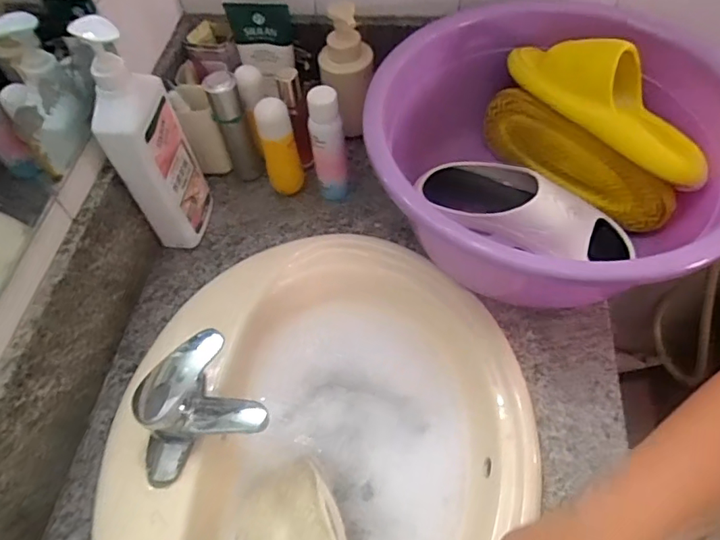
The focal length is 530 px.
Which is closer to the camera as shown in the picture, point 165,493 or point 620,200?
point 165,493

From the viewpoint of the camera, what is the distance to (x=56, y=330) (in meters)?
0.54

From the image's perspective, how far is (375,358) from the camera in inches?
25.93

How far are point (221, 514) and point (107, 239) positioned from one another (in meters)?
0.33

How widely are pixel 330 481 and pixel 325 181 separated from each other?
38.3cm

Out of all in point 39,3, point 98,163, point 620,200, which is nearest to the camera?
point 98,163

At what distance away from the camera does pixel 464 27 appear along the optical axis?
0.68 meters

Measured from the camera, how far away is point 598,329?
2.061ft

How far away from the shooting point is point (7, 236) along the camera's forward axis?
762 millimetres

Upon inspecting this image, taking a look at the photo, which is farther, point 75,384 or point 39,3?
point 39,3

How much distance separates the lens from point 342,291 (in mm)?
681

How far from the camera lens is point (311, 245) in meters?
0.70

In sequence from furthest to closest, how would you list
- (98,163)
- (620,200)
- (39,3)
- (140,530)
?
(39,3) → (620,200) → (98,163) → (140,530)

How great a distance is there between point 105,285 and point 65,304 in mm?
69

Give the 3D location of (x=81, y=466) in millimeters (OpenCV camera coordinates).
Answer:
(-305, 215, 580)

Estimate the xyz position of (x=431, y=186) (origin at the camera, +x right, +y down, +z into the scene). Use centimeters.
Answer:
(9.6, -11.2, 71.2)

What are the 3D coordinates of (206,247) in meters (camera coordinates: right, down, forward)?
(-0.213, -0.031, 0.734)

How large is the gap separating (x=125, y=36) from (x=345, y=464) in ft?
2.22

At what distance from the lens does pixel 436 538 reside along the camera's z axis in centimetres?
56.9

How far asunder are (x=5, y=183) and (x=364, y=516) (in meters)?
0.71

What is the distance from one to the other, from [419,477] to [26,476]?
398 millimetres

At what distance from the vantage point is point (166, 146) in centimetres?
63.2

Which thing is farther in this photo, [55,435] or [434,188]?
[434,188]
